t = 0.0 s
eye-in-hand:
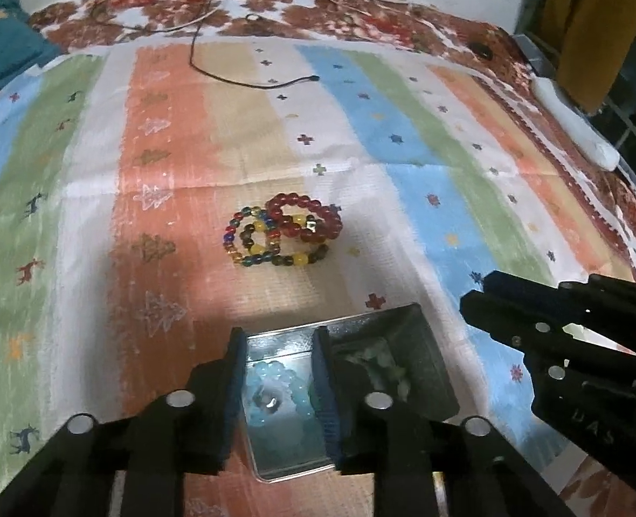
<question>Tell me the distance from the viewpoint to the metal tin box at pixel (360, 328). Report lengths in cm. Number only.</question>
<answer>23.9</answer>
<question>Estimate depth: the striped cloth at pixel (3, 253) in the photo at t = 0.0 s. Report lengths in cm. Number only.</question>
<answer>22.3</answer>
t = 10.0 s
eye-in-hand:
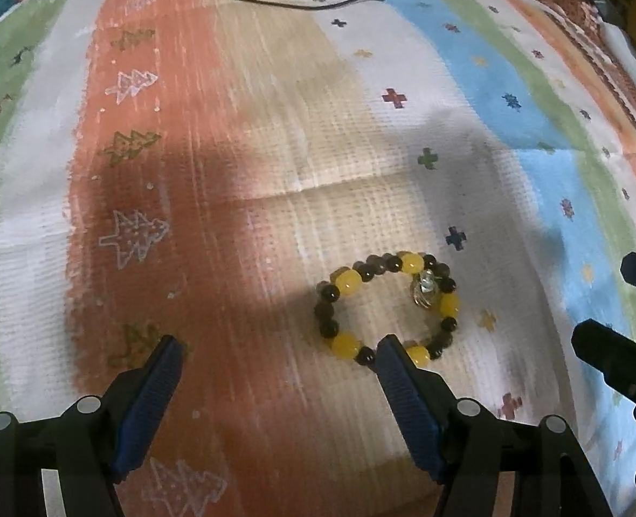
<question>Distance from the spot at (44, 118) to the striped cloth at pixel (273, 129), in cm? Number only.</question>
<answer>17.9</answer>
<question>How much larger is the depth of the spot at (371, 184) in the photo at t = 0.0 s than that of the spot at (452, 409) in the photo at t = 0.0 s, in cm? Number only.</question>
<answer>19.1</answer>
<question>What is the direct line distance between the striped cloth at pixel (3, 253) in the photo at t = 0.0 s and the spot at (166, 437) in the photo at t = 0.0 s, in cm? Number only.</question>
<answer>33.1</answer>
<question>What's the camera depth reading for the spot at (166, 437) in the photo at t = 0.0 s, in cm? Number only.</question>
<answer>5.8</answer>
